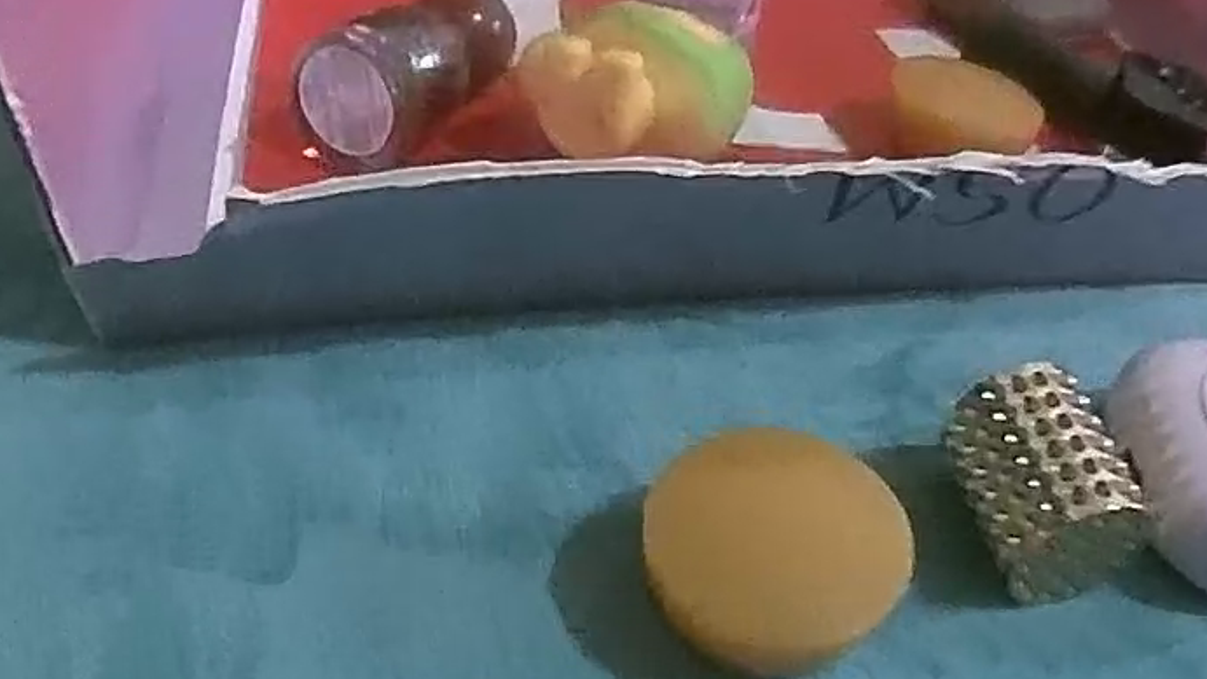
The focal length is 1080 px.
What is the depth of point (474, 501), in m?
0.166
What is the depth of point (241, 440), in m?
0.169
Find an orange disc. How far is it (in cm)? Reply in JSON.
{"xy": [778, 554], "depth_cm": 14.5}
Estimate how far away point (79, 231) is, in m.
0.164
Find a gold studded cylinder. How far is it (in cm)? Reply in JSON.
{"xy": [1048, 479], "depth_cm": 15.2}
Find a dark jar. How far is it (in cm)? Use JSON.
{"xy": [402, 77], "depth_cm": 20.3}
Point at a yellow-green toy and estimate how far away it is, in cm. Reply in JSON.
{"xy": [638, 77], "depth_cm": 19.3}
